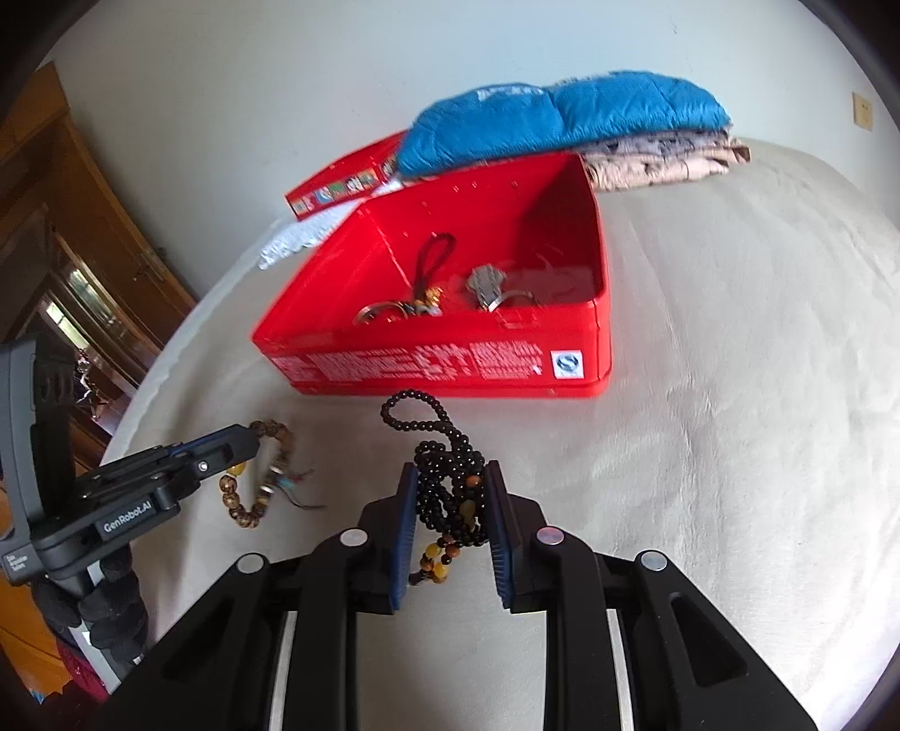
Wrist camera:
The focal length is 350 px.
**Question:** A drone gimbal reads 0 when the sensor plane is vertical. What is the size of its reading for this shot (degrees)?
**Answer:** 45

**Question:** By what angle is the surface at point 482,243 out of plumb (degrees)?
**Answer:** 89

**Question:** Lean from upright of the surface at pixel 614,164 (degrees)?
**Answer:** 71

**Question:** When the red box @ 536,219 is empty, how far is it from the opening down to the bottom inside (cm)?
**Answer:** 6.4

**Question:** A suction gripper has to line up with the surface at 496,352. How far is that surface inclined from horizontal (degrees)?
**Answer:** 88

